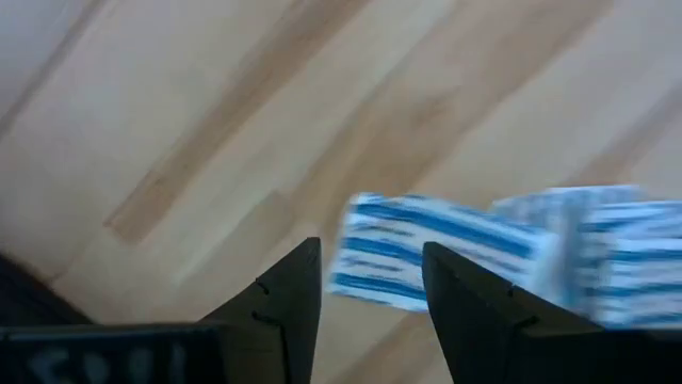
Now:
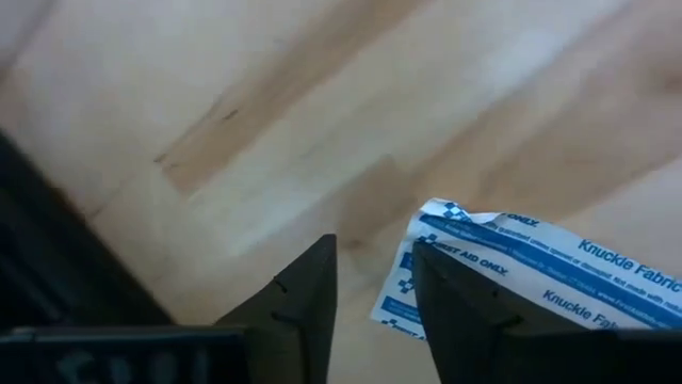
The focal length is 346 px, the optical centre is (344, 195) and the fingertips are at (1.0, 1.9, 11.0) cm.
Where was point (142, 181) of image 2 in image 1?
[96, 242]
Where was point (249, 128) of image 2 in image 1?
[173, 188]
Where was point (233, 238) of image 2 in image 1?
[174, 269]
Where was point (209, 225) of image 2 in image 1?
[154, 264]
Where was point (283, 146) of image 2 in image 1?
[199, 196]
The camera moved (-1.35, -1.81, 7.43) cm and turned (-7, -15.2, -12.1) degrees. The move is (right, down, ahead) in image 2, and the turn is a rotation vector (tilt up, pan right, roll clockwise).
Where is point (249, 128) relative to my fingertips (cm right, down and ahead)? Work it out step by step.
In image 1: (173, 188)
Lens distortion: too large to triangulate
Estimated depth ≈ 9.6 cm
Right of the camera = (x − centre x) × depth / focal length = (249 − 344) × 9.6 / 346 = -2.6 cm
Down from the camera = (y − centre y) × depth / focal length = (128 − 195) × 9.6 / 346 = -1.9 cm
Offset = (right, down, depth) − fingertips = (-2.6, -1.9, 9.6) − (1.0, 1.9, 11.0) = (-3.6, -3.8, -1.4) cm
Would closing now pinch that exact spot? no
